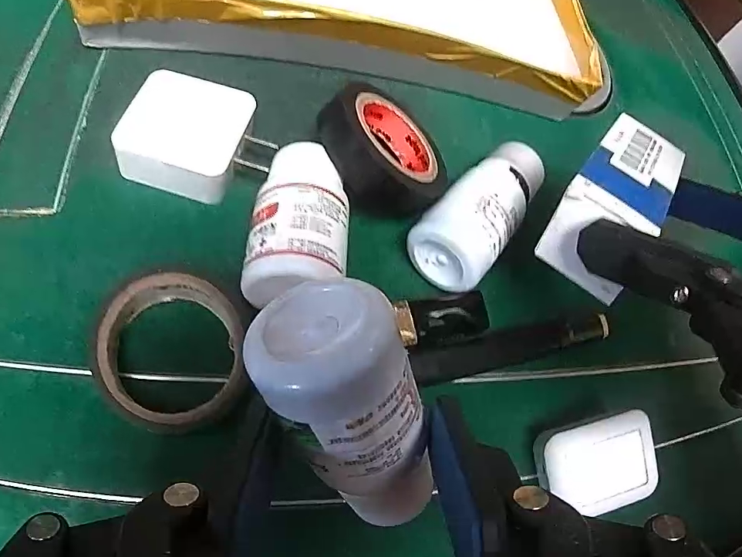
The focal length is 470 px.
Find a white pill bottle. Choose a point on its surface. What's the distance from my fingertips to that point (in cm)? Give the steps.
Where the fingertips would meet: pixel (352, 404), depth: about 13.1 cm
White pill bottle: pixel (457, 241), depth: about 17.3 cm
Ahead = object depth - fingertip depth = 17.3 - 13.1 = 4.2 cm
Right of the fingertips: about 3.9 cm
Down from the fingertips: about -4.9 cm
Distance = sqrt(ahead^2 + right^2 + down^2) = sqrt(4.2^2 + 3.9^2 + (-4.9)^2) = 7.5 cm
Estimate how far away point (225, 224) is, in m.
0.186
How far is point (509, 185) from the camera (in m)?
0.192
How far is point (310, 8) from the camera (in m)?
0.188
